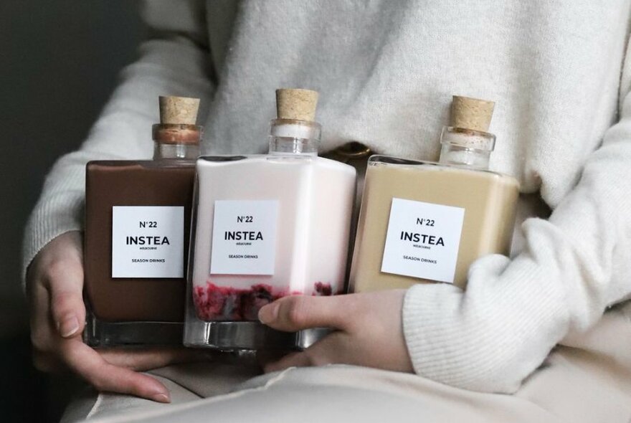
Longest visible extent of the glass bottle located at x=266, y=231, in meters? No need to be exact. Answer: 0.19 meters
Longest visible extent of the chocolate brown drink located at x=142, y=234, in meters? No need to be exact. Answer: 0.19 meters
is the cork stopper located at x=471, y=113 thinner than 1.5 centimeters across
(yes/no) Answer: no
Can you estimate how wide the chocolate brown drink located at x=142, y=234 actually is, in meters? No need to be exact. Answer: 0.08 meters
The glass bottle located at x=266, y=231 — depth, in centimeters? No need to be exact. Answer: 78 centimeters
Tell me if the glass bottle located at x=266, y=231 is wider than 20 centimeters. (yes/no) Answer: no
